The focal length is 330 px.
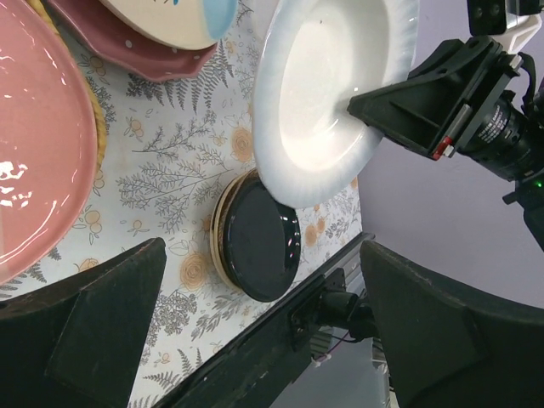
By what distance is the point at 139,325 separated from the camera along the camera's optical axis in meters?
0.120

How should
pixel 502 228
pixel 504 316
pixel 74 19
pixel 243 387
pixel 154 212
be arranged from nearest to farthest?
pixel 504 316, pixel 74 19, pixel 154 212, pixel 243 387, pixel 502 228

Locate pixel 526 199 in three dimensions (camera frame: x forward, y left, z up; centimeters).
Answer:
(31.1, -24.7, 0.7)

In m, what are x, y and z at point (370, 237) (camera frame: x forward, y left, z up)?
(0.803, -0.253, -0.073)

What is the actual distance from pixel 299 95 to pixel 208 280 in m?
0.238

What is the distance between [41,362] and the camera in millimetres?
68

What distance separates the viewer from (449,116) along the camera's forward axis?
27.4cm

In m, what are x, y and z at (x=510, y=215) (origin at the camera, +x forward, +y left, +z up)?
(0.642, -0.478, -0.016)

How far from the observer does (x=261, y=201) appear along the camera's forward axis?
16.47 inches

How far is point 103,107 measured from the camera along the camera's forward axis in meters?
0.287

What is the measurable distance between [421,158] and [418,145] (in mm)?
469

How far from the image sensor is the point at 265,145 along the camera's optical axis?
193mm

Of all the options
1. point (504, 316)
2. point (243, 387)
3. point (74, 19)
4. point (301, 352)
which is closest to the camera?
point (504, 316)

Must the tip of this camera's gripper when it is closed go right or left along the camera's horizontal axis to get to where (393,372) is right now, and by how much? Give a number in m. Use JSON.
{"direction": "right", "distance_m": 0.045}

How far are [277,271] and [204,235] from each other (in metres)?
0.110

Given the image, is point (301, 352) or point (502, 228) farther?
point (502, 228)

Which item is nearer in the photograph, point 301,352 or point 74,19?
point 74,19

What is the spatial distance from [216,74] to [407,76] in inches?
8.57

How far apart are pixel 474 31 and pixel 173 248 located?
35.5 cm

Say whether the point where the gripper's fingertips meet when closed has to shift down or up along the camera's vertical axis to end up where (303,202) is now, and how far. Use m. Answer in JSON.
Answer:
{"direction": "up", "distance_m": 0.021}

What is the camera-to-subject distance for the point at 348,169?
28.3 centimetres

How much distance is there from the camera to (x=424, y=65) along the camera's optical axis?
0.297m

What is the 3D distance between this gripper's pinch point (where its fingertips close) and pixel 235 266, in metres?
0.220

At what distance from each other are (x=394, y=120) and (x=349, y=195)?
1.428ft

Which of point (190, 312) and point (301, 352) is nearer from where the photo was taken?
point (190, 312)

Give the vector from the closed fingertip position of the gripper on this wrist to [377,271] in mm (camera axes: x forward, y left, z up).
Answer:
(-21, -45, -7)

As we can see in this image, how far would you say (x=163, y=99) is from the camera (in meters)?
0.336
